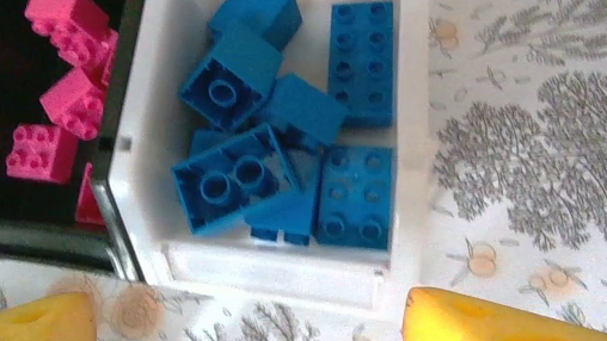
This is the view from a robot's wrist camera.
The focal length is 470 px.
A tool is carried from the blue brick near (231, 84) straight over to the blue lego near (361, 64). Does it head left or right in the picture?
right
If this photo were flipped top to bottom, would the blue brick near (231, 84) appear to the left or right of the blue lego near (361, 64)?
left
